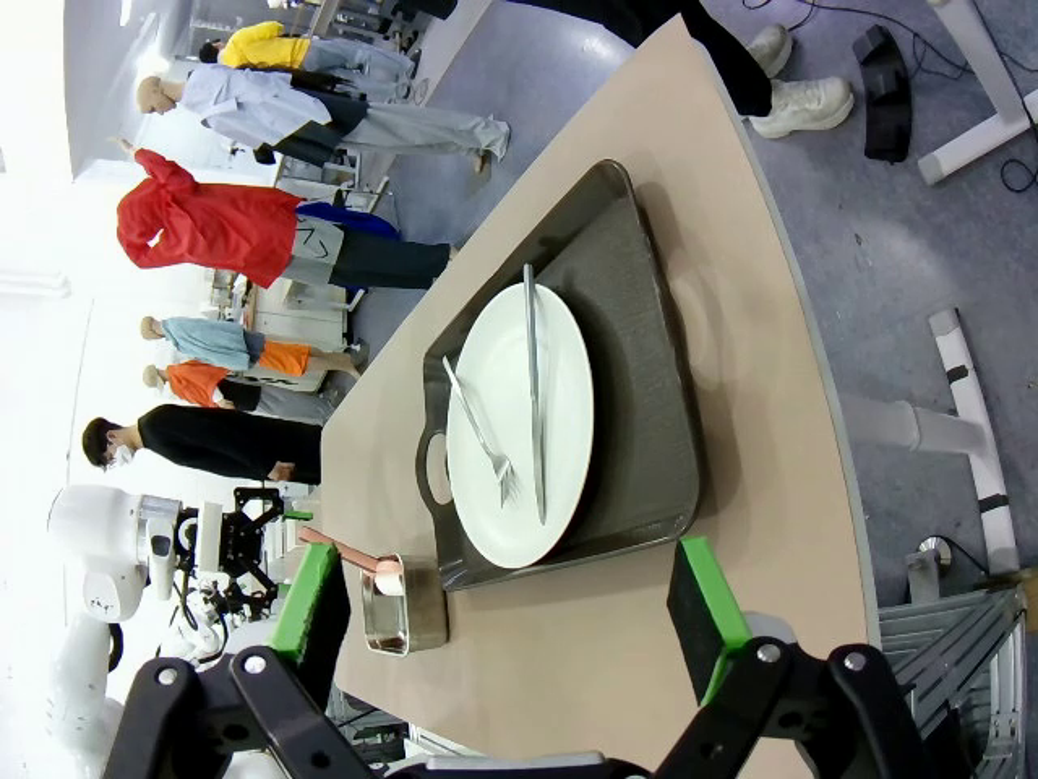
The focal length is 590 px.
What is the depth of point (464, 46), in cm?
303.6
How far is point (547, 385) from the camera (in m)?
0.494
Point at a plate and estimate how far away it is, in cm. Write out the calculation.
Location: (519, 426)
Endpoints: (517, 284), (522, 567)
Size in the image = √((522 - 517)² + (567 - 284)²) = 283 px
Physical size ≈ 25.4 cm
Distance = focal length × physical size / size in the image = 590 × 25.4 / 283 = 53.0 cm
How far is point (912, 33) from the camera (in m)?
0.881
